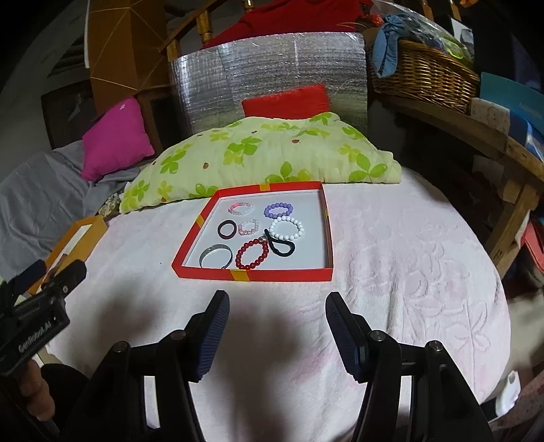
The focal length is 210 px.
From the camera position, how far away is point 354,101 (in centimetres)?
80.0

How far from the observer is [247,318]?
27.5 centimetres

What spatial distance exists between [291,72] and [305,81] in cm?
8.1

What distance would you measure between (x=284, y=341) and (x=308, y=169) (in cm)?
41.2

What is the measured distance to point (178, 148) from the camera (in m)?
0.60

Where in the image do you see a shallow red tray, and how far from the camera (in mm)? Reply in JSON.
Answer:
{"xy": [251, 273], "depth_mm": 306}

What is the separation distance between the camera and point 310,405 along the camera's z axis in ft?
0.59

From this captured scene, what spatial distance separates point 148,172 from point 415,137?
126.1 centimetres

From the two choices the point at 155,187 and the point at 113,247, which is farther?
the point at 155,187

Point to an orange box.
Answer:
(72, 238)

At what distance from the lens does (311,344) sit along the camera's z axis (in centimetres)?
23.4

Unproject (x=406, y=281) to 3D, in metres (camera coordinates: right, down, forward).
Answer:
(0.208, 0.066, 0.281)

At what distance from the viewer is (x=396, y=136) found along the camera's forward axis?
876 mm

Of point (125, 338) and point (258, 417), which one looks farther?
point (125, 338)

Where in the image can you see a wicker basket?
[422,70]

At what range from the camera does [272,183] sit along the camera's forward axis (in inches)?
19.61

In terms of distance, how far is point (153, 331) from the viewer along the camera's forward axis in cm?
26.8

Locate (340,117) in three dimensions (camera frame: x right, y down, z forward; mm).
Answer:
(322, -605, 876)

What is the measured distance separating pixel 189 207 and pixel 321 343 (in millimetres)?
475

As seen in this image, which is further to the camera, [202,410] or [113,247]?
[113,247]
